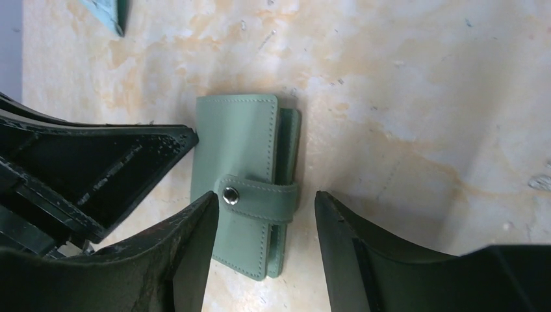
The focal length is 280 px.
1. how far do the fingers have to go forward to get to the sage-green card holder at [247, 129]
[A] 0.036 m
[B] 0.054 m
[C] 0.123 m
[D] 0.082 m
A
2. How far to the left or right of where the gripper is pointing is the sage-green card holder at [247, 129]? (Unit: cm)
left 1.2 cm
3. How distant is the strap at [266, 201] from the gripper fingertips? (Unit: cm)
0.4 cm
